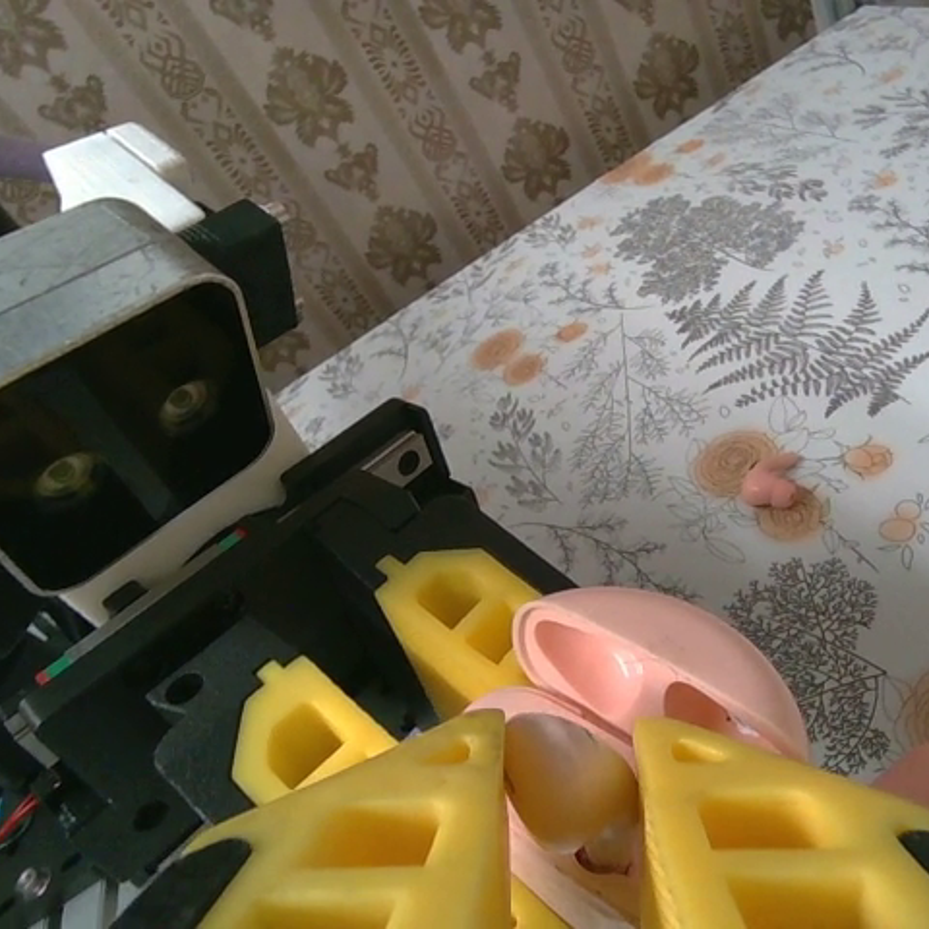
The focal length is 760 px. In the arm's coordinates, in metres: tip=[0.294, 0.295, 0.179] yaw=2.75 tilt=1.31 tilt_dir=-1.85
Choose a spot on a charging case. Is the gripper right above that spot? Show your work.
Charging case: at (610, 657)
Where the gripper would land: (572, 751)
Gap right in the image ≈ 0.004 m
Gap up in the image ≈ 0.016 m
Image right, in the arm's axes = (cos(yaw), sin(yaw)) = (cos(2.75), sin(2.75)) = (-0.924, 0.382)
Image up, in the arm's axes = (-sin(yaw), cos(yaw)) = (-0.382, -0.924)
Move = gap right * image right + gap up * image up = 0.004 * (-0.924, 0.382) + 0.016 * (-0.382, -0.924) = (-0.010, -0.013) m
Goal = tip + move = (0.294, 0.295) + (-0.010, -0.013) = (0.284, 0.282) m
Length of the move = sqrt((-0.010)^2 + (-0.013)^2) = 0.016 m
Lined up (within 0.02 m)? 0.016 < 0.02, so yes
